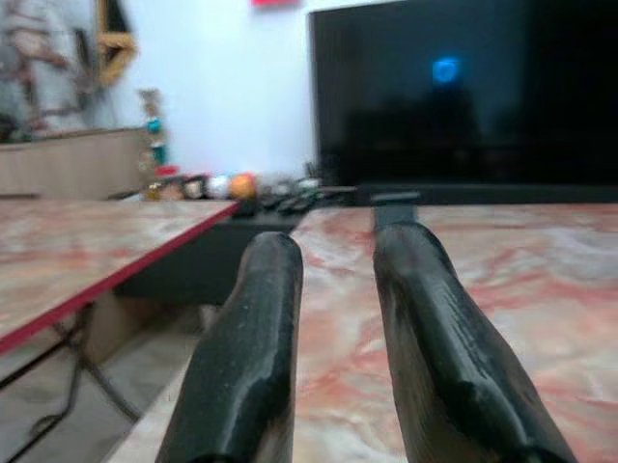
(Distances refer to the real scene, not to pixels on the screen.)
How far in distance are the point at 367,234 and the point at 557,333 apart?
345 millimetres

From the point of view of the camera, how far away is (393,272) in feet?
0.27

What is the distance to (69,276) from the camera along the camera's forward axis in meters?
0.58

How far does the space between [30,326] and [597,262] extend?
2.292 feet

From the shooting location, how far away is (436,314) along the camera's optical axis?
6.6 centimetres

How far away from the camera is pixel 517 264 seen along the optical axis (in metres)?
0.50

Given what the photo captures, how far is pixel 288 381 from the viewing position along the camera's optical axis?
0.06 m

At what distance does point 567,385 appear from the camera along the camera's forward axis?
0.29 metres

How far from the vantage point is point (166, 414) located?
30.0cm

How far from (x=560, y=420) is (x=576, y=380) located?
5.0 centimetres

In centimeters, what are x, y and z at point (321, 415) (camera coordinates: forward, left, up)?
(28.7, -0.7, -13.4)

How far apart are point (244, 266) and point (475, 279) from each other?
0.44m

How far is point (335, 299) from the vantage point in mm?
455

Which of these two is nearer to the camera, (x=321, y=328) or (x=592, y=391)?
(x=592, y=391)

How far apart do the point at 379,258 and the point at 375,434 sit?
8.51 inches

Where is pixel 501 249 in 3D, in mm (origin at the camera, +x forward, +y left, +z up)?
(557, -269, -24)

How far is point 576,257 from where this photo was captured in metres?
0.51

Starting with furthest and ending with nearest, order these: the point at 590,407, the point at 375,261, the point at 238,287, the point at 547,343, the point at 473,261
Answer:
the point at 473,261 → the point at 547,343 → the point at 590,407 → the point at 375,261 → the point at 238,287

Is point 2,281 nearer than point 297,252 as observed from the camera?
No

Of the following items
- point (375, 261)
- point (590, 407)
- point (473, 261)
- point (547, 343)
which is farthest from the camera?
point (473, 261)

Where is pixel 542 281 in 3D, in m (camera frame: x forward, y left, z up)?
(0.458, -0.269, -0.057)

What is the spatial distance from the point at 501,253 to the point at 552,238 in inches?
4.11

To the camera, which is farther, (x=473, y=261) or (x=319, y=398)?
(x=473, y=261)
